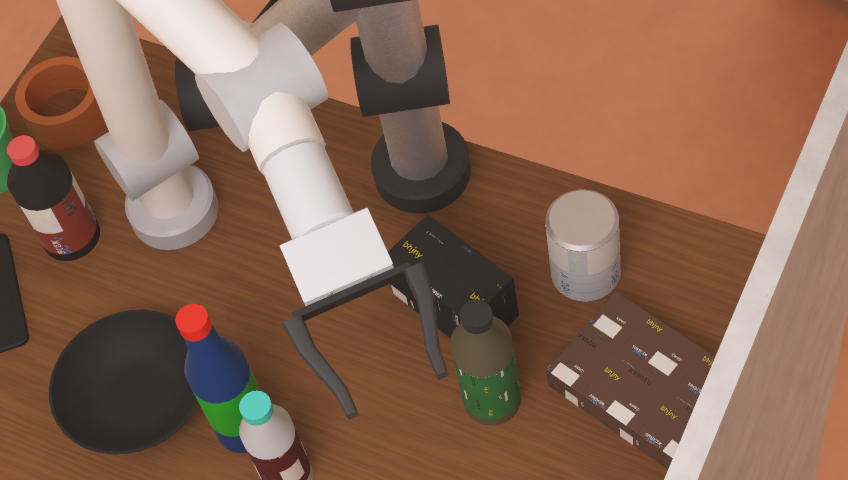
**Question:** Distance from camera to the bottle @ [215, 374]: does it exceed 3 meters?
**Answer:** no

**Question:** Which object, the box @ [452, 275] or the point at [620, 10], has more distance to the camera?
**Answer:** The farther one is the point at [620, 10].

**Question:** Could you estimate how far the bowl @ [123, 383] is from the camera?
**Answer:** I'd estimate 1.75 meters.

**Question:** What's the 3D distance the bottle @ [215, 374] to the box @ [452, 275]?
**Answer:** About 0.27 meters, straight-line.

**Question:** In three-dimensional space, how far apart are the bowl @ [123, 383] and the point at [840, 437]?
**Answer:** Approximately 1.22 meters.

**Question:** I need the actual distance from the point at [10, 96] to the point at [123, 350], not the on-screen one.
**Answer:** That's roughly 0.40 meters.

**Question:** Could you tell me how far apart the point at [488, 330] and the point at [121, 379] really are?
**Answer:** About 0.44 meters apart.

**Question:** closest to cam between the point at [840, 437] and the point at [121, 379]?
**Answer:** It looks like the point at [121, 379] is nearer.

